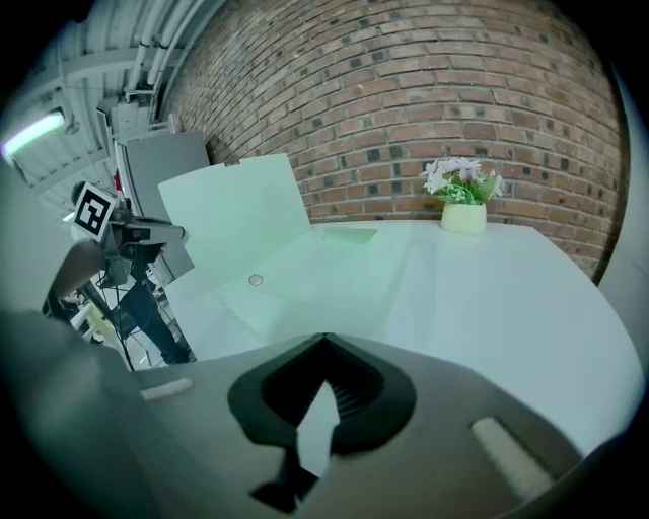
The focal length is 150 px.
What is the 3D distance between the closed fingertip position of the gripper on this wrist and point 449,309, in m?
0.189

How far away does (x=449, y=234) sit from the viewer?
0.334 meters

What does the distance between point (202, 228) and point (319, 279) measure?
25.5 cm

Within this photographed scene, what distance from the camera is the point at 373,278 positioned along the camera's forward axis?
0.863 ft

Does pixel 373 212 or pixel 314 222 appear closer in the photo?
pixel 373 212

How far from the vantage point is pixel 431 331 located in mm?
152

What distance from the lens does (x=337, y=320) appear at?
0.203 m

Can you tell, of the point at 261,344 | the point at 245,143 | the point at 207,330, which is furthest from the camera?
the point at 245,143

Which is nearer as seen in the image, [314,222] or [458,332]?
[458,332]

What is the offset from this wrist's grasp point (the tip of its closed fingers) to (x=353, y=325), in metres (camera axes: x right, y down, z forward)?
(0.046, 0.034, 0.083)

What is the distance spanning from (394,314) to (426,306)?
48 millimetres

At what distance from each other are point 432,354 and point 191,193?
1.431ft

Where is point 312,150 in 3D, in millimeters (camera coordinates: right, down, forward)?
(-42, -435, 537)

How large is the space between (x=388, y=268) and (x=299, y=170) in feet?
1.872

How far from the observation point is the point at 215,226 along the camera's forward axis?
0.915 ft

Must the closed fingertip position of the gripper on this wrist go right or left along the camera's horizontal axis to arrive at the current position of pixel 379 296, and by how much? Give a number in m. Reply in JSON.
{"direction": "right", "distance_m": 0.093}

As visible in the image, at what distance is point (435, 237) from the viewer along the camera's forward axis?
0.339 meters

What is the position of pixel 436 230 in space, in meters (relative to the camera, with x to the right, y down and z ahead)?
(0.317, -0.082, 0.370)

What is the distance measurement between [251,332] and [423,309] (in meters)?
0.250

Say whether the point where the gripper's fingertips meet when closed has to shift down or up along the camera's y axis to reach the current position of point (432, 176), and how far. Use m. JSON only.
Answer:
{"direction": "up", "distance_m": 0.264}

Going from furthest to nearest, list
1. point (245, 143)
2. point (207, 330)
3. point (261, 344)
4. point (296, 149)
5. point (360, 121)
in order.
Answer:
point (245, 143)
point (296, 149)
point (360, 121)
point (207, 330)
point (261, 344)

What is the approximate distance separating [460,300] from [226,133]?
4.006ft

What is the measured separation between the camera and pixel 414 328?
164mm

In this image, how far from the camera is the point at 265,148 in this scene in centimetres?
62.1

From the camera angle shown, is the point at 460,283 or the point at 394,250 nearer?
the point at 460,283

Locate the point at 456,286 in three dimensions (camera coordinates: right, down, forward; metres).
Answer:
(0.210, 0.042, 0.196)

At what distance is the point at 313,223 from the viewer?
72.1cm
